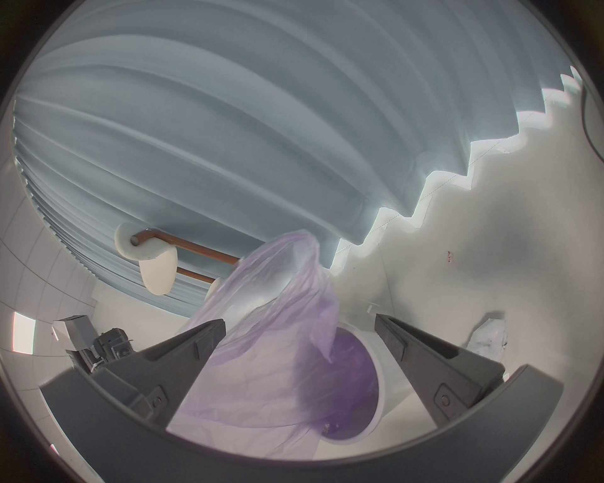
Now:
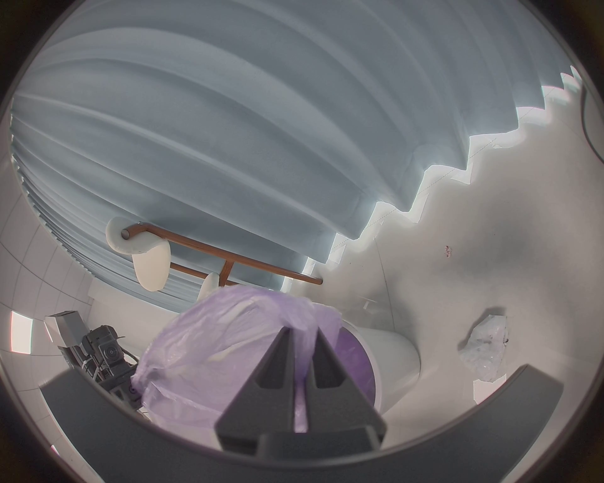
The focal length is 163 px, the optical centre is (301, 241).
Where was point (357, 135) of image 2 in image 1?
[360, 143]
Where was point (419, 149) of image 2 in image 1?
[421, 155]
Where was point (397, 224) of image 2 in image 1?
[400, 230]
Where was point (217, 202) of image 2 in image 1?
[224, 209]
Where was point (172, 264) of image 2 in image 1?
[178, 269]
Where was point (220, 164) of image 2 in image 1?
[227, 174]
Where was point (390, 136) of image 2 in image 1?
[393, 144]
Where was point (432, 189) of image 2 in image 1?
[434, 195]
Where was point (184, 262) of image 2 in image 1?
[190, 266]
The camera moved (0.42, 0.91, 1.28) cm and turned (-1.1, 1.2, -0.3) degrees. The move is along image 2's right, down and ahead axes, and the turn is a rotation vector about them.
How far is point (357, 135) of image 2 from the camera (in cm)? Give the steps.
Match in image 1: (360, 143)
Lens distortion: too large to triangulate
Estimated depth ~ 32.4 cm
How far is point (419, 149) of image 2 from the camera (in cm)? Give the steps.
Match in image 1: (421, 155)
Lens distortion: too large to triangulate
Estimated depth ~ 36.1 cm
